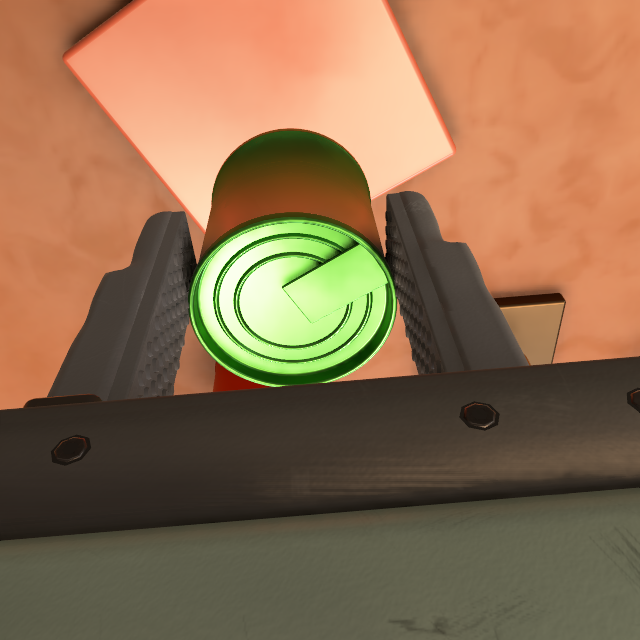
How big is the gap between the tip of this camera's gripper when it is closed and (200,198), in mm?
137

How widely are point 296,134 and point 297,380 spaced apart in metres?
0.076

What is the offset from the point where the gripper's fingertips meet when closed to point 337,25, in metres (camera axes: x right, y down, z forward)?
(0.016, -0.098, 0.080)

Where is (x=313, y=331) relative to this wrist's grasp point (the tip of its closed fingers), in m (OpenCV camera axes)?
(0.007, 0.027, -0.003)

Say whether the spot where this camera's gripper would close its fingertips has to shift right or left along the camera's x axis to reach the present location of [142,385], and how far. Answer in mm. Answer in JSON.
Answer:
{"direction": "left", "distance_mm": 24}

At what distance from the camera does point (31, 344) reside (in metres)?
0.347

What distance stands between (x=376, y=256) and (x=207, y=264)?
0.042m

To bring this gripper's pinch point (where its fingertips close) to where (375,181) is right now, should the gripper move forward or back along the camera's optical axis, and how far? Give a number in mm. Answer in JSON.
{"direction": "forward", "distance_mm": 121}

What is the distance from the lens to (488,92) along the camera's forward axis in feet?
0.894

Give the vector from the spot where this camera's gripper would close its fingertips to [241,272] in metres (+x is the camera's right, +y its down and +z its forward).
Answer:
(-0.011, 0.012, -0.015)

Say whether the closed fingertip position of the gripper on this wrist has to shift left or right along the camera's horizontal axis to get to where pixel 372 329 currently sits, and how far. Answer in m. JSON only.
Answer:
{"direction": "right", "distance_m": 0.023}

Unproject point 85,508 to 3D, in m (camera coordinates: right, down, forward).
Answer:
(-0.026, 0.021, 0.065)

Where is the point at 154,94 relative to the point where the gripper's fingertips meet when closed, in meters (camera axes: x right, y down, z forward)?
(-0.063, -0.074, 0.093)

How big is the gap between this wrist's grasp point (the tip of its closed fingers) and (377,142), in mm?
129

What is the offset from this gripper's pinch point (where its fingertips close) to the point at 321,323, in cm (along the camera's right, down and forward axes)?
(0.9, 2.5, -0.4)

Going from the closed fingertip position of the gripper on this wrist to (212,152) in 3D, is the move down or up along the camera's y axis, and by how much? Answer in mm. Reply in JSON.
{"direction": "up", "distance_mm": 54}

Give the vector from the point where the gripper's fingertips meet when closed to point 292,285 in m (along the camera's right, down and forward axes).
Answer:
(0.002, 0.015, -0.014)

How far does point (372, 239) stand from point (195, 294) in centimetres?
4.7

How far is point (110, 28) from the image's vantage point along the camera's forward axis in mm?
238

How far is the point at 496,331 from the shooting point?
105 mm
